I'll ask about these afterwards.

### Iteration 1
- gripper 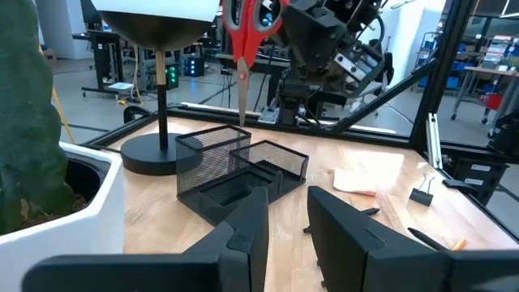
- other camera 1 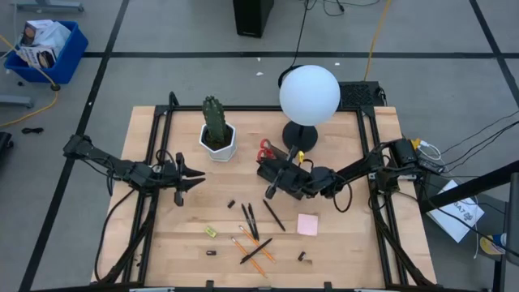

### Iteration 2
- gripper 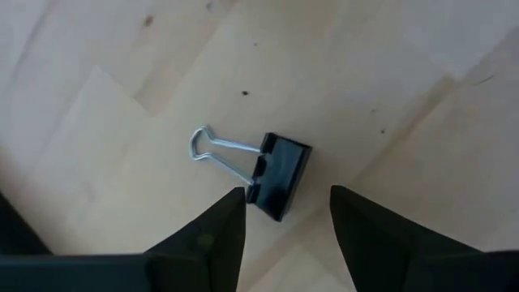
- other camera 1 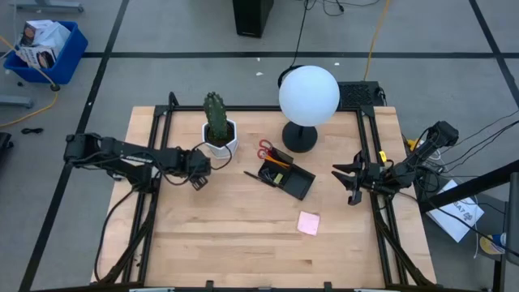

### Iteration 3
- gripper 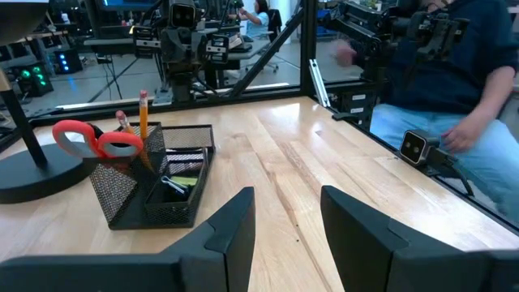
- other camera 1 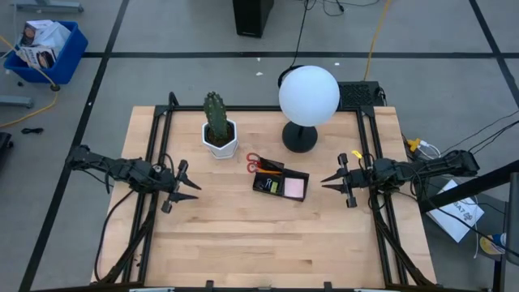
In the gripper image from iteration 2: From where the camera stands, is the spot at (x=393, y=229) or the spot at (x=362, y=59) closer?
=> spot at (x=393, y=229)
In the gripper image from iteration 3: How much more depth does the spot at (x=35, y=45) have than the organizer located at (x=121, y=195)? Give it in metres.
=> 3.84
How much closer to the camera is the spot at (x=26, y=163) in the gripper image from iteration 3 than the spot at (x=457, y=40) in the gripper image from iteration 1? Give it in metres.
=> 0.19
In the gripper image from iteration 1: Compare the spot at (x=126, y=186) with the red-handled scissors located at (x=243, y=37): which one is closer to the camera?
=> red-handled scissors located at (x=243, y=37)
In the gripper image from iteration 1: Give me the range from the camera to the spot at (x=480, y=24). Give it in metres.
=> 4.52
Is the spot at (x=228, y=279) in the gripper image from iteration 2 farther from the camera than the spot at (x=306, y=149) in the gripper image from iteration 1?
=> no
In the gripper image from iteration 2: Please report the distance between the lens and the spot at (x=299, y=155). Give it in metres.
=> 0.10
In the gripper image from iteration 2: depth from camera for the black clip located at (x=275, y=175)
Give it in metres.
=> 0.11
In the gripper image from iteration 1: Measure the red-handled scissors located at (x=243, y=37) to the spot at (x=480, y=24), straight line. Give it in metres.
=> 6.07
